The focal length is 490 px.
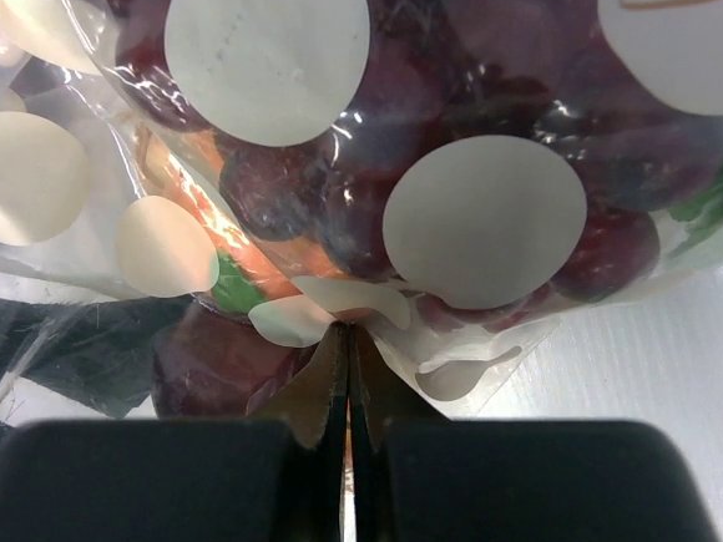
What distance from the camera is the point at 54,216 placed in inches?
5.04

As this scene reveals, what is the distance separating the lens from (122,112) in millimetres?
118

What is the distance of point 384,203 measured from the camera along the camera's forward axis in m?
0.08

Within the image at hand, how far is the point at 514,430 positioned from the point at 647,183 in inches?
2.25

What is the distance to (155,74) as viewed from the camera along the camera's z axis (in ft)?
0.25

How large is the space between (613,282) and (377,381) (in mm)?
48

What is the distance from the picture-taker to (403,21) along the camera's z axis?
0.07 metres

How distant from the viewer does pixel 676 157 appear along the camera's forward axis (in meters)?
0.07

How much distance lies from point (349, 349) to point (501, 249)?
0.172 ft

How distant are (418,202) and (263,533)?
0.06 meters

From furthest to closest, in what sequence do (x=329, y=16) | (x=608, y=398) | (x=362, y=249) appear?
(x=608, y=398), (x=362, y=249), (x=329, y=16)

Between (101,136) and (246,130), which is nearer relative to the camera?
(246,130)

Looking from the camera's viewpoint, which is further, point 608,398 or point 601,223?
point 608,398

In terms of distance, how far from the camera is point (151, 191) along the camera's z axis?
129 mm

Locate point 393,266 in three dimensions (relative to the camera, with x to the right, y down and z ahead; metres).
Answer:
(0.006, -0.001, 0.089)

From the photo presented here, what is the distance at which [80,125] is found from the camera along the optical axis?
0.395 feet

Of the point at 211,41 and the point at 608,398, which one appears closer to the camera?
the point at 211,41

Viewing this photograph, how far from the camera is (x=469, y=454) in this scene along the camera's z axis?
0.109ft

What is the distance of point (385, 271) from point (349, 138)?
2.7 centimetres

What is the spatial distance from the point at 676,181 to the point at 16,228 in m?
0.15

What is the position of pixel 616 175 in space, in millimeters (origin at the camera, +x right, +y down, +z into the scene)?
(38, -14, 74)

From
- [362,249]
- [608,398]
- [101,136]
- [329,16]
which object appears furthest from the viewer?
[608,398]

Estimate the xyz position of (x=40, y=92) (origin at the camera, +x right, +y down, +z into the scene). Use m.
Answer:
(-0.078, -0.043, 0.116)
